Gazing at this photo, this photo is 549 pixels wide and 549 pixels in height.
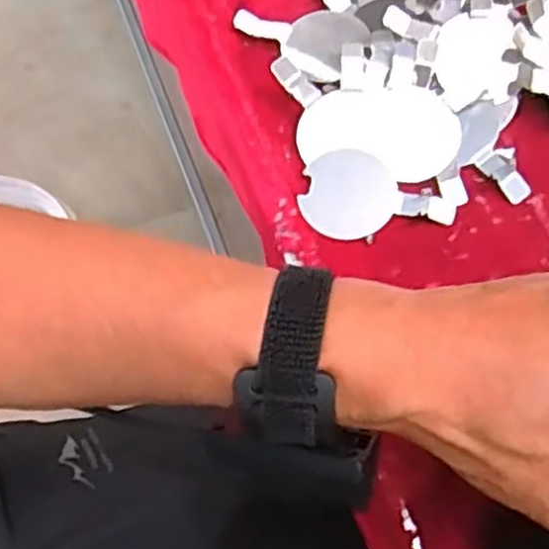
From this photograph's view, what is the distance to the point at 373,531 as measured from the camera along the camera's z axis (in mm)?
347

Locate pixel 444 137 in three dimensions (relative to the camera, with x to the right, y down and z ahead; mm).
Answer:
(98, -79, 421)

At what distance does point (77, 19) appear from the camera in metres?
1.401

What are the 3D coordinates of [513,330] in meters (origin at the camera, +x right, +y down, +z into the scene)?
(0.084, 0.020, 0.262)

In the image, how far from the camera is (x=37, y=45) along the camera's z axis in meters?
1.401

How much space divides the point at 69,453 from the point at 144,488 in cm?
5.9

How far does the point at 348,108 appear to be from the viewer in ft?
1.408

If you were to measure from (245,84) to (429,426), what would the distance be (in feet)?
0.867

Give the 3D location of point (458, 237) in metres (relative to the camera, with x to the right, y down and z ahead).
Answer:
(0.101, -0.020, 0.406)

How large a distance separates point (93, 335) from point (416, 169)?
228 millimetres

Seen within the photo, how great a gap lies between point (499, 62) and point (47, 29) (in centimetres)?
118.9

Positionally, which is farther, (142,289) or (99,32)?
(99,32)

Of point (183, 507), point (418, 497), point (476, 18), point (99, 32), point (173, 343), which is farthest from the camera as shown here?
point (99, 32)

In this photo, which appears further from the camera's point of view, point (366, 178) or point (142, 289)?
point (366, 178)

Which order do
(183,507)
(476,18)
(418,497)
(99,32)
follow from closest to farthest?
(418,497)
(183,507)
(476,18)
(99,32)

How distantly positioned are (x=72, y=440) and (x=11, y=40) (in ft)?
3.927

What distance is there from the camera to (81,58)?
4.339 ft

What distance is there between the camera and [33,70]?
4.526 feet

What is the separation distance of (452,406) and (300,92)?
238 millimetres

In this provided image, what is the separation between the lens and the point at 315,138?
1.392 feet

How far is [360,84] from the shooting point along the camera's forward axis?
0.432 m

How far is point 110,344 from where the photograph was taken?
0.261 meters

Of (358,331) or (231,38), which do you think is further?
(231,38)
